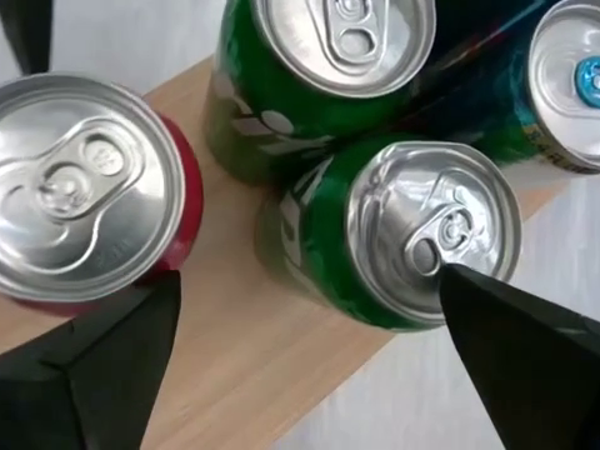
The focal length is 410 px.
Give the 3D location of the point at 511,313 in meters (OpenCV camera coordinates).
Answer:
(0.043, 0.018, 0.086)

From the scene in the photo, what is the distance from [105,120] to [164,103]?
0.448 ft

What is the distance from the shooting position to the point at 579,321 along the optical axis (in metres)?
0.083

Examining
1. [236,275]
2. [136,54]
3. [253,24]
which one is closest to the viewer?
[253,24]

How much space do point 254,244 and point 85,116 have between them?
142 millimetres

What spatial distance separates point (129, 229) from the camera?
0.091m

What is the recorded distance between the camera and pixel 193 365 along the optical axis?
21.2 cm

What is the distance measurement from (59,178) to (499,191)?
118 mm

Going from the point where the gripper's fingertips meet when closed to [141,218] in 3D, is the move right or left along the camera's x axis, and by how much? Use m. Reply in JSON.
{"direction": "left", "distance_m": 0.039}

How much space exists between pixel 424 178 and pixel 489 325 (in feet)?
0.143

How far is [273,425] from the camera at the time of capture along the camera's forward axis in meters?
0.222

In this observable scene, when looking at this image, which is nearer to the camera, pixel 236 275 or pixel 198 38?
pixel 236 275

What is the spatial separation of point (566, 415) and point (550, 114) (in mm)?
85

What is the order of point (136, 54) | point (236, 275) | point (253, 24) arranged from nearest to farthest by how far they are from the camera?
point (253, 24)
point (236, 275)
point (136, 54)

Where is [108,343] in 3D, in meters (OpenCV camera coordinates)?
(-0.031, 0.019, 0.064)

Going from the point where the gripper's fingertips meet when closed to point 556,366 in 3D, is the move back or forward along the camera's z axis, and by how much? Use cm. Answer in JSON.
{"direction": "back", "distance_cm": 3.5}

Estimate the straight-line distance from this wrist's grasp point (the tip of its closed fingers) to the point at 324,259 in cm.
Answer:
1.3

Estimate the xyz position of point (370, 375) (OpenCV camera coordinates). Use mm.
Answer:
(49, 106, 290)

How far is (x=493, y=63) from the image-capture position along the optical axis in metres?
0.134

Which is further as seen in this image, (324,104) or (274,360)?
(274,360)

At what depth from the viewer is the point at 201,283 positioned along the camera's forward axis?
0.216 m

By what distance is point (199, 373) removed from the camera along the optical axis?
21.3 cm

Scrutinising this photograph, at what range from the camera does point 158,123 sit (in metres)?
0.096

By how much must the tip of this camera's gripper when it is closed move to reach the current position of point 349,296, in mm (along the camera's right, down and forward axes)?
(11, 1, 5)

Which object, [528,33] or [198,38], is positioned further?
[198,38]

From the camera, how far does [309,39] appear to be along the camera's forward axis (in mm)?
115

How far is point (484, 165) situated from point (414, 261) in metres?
0.038
